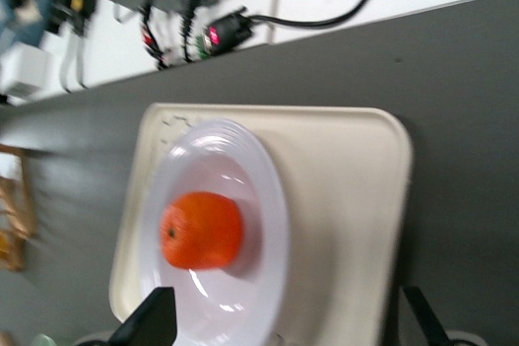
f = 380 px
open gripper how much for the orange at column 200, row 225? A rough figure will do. 68 mm.
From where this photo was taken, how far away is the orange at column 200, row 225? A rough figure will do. 302 mm.
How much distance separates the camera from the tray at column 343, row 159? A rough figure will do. 280 mm.
